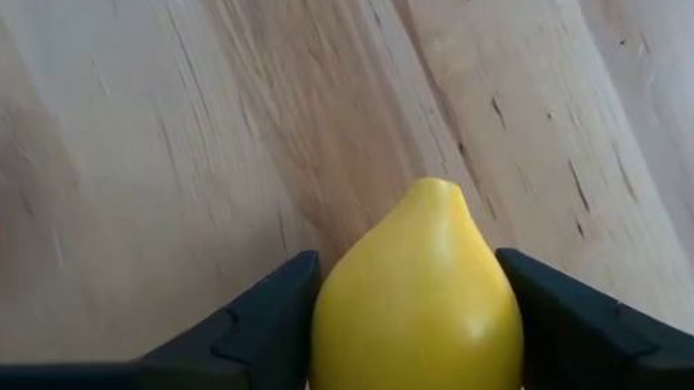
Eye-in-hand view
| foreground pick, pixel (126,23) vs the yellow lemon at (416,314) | The yellow lemon at (416,314) |
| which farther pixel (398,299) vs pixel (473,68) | Pixel (473,68) |
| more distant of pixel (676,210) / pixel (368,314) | Pixel (676,210) |
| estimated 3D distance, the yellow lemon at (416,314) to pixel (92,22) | 10.1 centimeters |
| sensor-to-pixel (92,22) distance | 10.8 centimeters |
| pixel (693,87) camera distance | 11.6 centimeters |
